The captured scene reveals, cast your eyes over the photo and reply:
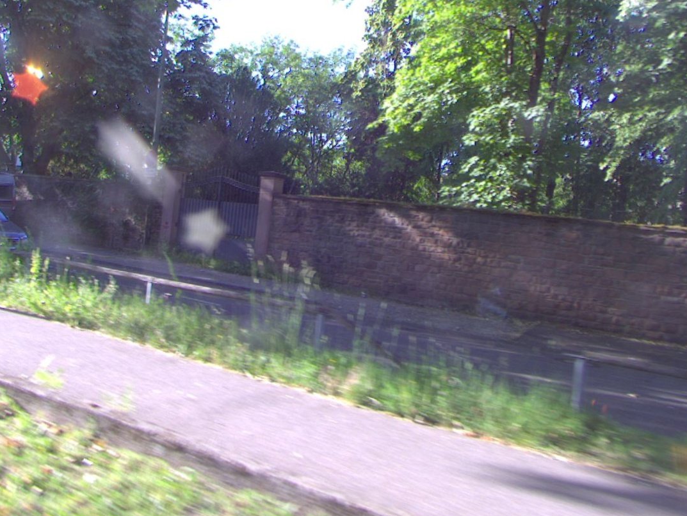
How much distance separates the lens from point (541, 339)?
13.9 metres

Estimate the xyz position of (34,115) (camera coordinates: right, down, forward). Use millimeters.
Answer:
(-14291, -6351, 27798)

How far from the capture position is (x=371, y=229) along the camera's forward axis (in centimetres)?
1804

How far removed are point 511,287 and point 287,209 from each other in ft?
23.0

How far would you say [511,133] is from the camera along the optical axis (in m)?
17.9

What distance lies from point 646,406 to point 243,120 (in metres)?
27.3

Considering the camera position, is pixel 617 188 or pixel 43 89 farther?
pixel 617 188

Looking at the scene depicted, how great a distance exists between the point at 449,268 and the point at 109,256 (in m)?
12.1

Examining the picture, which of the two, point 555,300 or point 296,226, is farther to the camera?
point 296,226

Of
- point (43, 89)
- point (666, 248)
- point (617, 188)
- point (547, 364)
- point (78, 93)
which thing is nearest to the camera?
point (547, 364)

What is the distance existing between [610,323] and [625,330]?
1.08ft

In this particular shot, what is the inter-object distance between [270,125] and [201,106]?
512 cm

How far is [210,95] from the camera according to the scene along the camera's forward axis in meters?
31.4

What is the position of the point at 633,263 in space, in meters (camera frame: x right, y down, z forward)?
(6.58, 0.10, 15.27)

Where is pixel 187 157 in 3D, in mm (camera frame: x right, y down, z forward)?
(-7164, -4430, 28175)

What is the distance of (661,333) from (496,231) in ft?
13.8

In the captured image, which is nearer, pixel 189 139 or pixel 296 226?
pixel 296 226

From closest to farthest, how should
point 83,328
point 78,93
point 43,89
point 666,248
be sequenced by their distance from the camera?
point 83,328
point 666,248
point 78,93
point 43,89

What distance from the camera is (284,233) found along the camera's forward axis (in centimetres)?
1948

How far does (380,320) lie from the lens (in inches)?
576

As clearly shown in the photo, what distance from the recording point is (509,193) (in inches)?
713

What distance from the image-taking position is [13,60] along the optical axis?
3095 centimetres

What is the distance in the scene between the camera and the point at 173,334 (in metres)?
6.66
